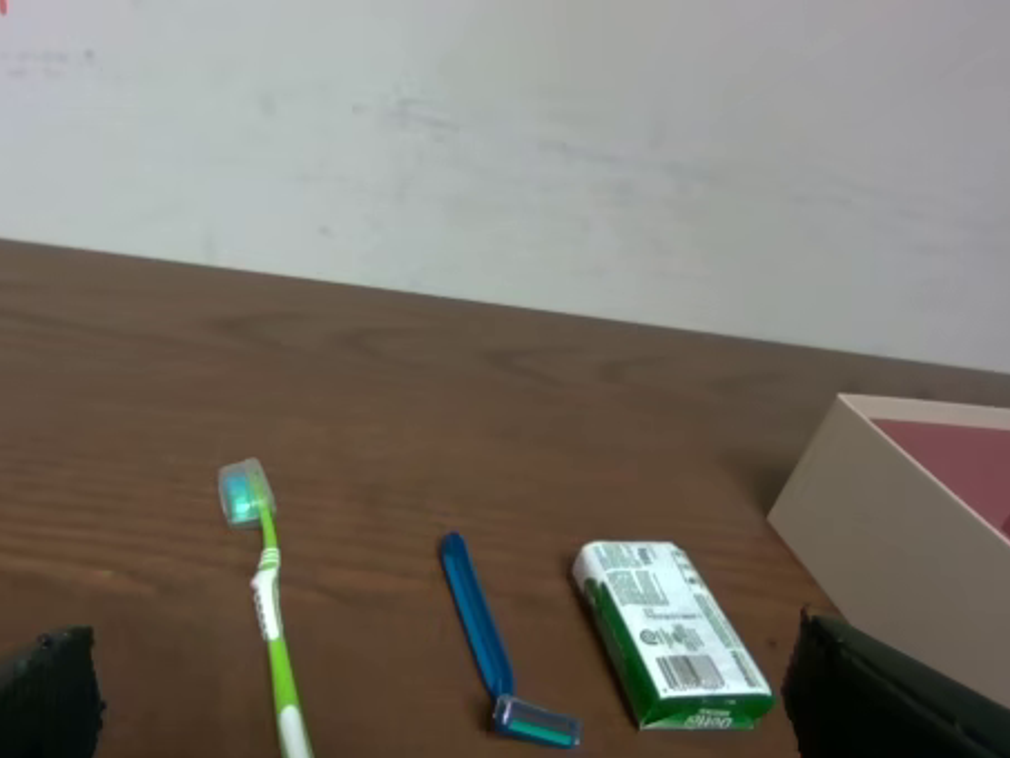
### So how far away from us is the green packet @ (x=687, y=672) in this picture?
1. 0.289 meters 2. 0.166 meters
1

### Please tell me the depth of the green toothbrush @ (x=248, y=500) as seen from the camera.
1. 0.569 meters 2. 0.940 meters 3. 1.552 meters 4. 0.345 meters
4

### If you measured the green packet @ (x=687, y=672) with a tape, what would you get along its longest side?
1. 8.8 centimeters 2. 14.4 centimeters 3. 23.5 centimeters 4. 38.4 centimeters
1

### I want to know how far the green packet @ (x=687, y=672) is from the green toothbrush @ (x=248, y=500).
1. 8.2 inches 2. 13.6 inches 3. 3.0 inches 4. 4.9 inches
1

